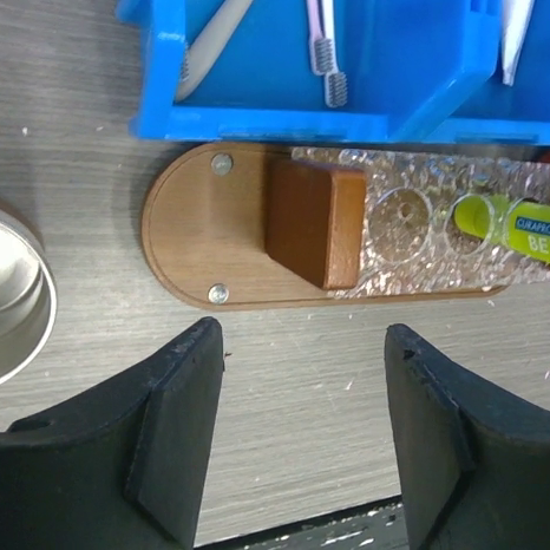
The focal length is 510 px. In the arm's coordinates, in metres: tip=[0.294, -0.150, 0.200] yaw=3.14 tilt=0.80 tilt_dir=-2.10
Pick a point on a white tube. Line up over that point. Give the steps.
White tube: at (516, 31)
Spot straight below the gripper: (176, 250)
Error right in the picture ≈ 0.249 m
Error up in the picture ≈ 0.141 m
Picture right, in the arm's axes = (cos(yaw), sin(yaw)) = (cos(3.14), sin(3.14)) = (-1.000, 0.002)
Picture up, in the arm's axes = (-sin(yaw), cos(yaw)) = (-0.002, -1.000)
Move = error right · picture right + error up · picture up = 0.249 · (-1.000, 0.002) + 0.141 · (-0.002, -1.000) = (-0.249, -0.141) m
Goal = tip + move = (0.294, -0.150) + (-0.249, -0.141) = (0.045, -0.291) m
Distance to move = √((-0.249)² + (-0.141)²) = 0.286 m
Lined up already (within 0.02 m)? 0.286 ≥ 0.02, so no
